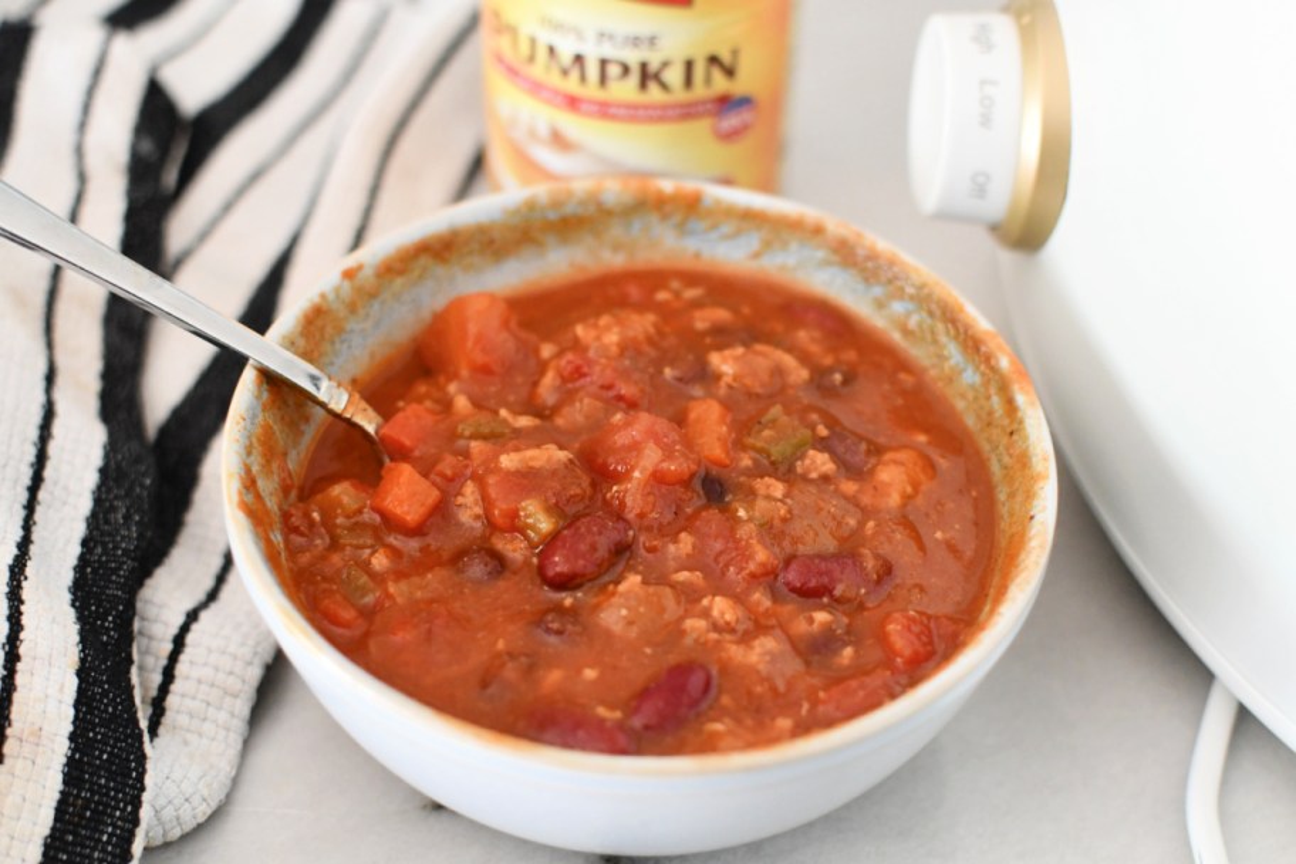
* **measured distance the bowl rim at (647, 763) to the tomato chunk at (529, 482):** 3 inches.
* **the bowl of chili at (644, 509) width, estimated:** 6 inches.
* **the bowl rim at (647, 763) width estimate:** 5 inches.
